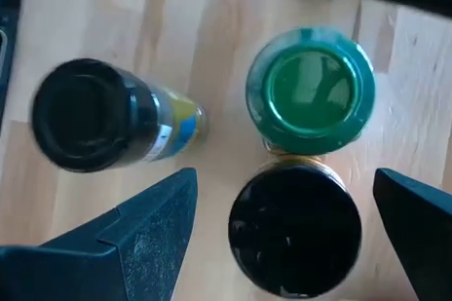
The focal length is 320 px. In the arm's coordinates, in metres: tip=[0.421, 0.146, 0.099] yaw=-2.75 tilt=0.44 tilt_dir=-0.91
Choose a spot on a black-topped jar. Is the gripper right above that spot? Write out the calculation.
Black-topped jar: at (112, 121)
Going straight down, the gripper lands at: (286, 179)
Error right in the image: about -0.065 m
Error up in the image: about 0.020 m
Image right, in the arm's axes = (cos(yaw), sin(yaw)) = (cos(-2.75), sin(-2.75)) = (-0.924, -0.382)
Image up, in the arm's axes = (-sin(yaw), cos(yaw)) = (0.382, -0.924)
Move = error right * image right + error up * image up = -0.065 * (-0.924, -0.382) + 0.020 * (0.382, -0.924) = (0.068, 0.006) m
Target = tip + move = (0.421, 0.146) + (0.068, 0.006) = (0.489, 0.152) m
Length of the move = sqrt(0.068^2 + 0.006^2) = 0.068 m
Lined up (within 0.02 m)? 0.068 >= 0.02, so no
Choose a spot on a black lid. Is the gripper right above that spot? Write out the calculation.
Black lid: at (82, 104)
Going straight down, the gripper lands at: (286, 179)
Error right in the image: about -0.076 m
Error up in the image: about 0.027 m
Image right, in the arm's axes = (cos(yaw), sin(yaw)) = (cos(-2.75), sin(-2.75)) = (-0.924, -0.382)
Image up, in the arm's axes = (-sin(yaw), cos(yaw)) = (0.382, -0.924)
Move = error right * image right + error up * image up = -0.076 * (-0.924, -0.382) + 0.027 * (0.382, -0.924) = (0.081, 0.004) m
Target = tip + move = (0.421, 0.146) + (0.081, 0.004) = (0.502, 0.150) m
Length of the move = sqrt(0.081^2 + 0.004^2) = 0.081 m
Lined up (within 0.02 m)? 0.081 >= 0.02, so no
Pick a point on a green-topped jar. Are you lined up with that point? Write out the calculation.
Green-topped jar: at (309, 83)
Going straight down, the gripper lands at: (286, 179)
Error right in the image: about 0.007 m
Error up in the image: about 0.033 m
Image right, in the arm's axes = (cos(yaw), sin(yaw)) = (cos(-2.75), sin(-2.75)) = (-0.924, -0.382)
Image up, in the arm's axes = (-sin(yaw), cos(yaw)) = (0.382, -0.924)
Move = error right * image right + error up * image up = 0.007 * (-0.924, -0.382) + 0.033 * (0.382, -0.924) = (0.006, -0.033) m
Target = tip + move = (0.421, 0.146) + (0.006, -0.033) = (0.427, 0.113) m
Length of the move = sqrt(0.006^2 + (-0.033)^2) = 0.034 m
Lined up (within 0.02 m)? 0.034 >= 0.02, so no
